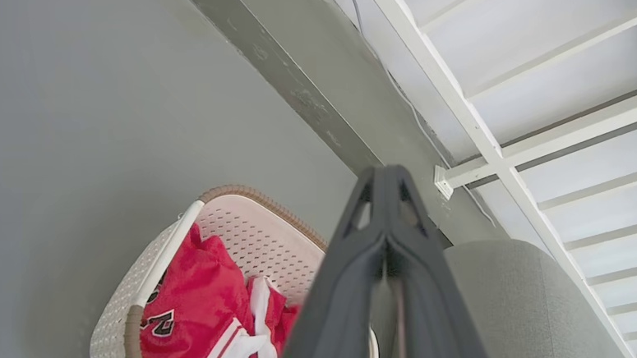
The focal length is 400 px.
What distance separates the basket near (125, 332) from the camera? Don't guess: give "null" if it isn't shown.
roughly 33.9 centimetres
